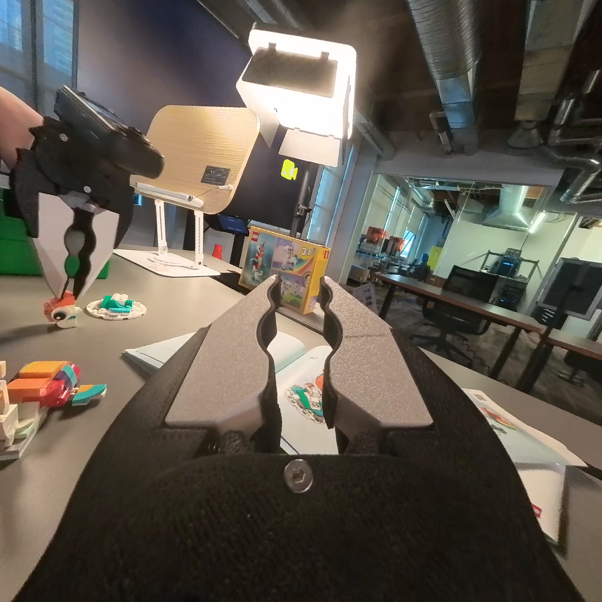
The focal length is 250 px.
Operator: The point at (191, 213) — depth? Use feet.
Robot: 6 ft
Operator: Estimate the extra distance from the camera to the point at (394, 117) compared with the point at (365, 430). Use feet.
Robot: 14 ft
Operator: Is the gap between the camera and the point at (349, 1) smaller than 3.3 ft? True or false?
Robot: False
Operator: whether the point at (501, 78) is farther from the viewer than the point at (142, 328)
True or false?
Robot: True
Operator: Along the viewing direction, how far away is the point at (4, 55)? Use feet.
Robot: 6 ft
